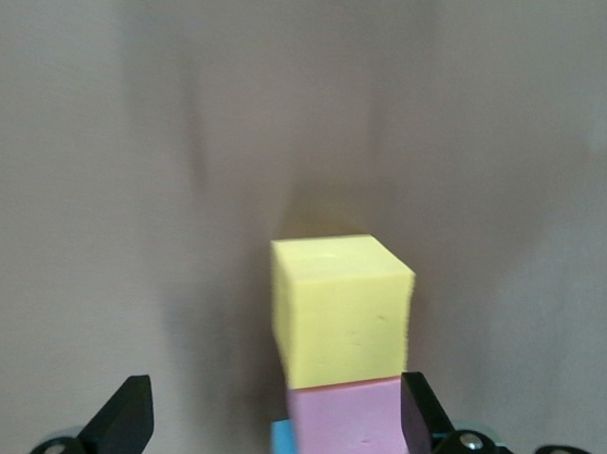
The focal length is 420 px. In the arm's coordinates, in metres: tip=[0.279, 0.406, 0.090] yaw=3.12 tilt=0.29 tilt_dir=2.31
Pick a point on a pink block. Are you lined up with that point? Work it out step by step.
Pink block: at (347, 424)
Going straight down, the gripper lands at: (252, 280)
Error right in the picture ≈ 0.036 m
Error up in the picture ≈ -0.049 m
Picture right, in the arm's axes = (cos(yaw), sin(yaw)) = (cos(3.12), sin(3.12)) = (-1.000, 0.022)
Picture up, in the arm's axes = (-sin(yaw), cos(yaw)) = (-0.022, -1.000)
Move = error right × picture right + error up × picture up = 0.036 × (-1.000, 0.022) + (-0.049) × (-0.022, -1.000) = (-0.035, 0.050) m
Goal = tip + move = (0.279, 0.406) + (-0.035, 0.050) = (0.244, 0.456) m
Length of the move = √((-0.035)² + 0.050²) = 0.061 m
Lined up (within 0.02 m)? 0.061 ≥ 0.02, so no
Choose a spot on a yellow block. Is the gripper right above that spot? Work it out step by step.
Yellow block: at (341, 290)
Going straight down, the gripper lands at: (252, 280)
Error right in the picture ≈ 0.034 m
Error up in the picture ≈ 0.023 m (measured in the arm's xy plane; from this camera angle, the point appears below the landing spot)
Picture right, in the arm's axes = (cos(yaw), sin(yaw)) = (cos(3.12), sin(3.12)) = (-1.000, 0.022)
Picture up, in the arm's axes = (-sin(yaw), cos(yaw)) = (-0.022, -1.000)
Move = error right × picture right + error up × picture up = 0.034 × (-1.000, 0.022) + 0.023 × (-0.022, -1.000) = (-0.035, -0.022) m
Goal = tip + move = (0.279, 0.406) + (-0.035, -0.022) = (0.244, 0.384) m
Length of the move = √((-0.035)² + (-0.022)²) = 0.041 m
Lined up (within 0.02 m)? 0.041 ≥ 0.02, so no
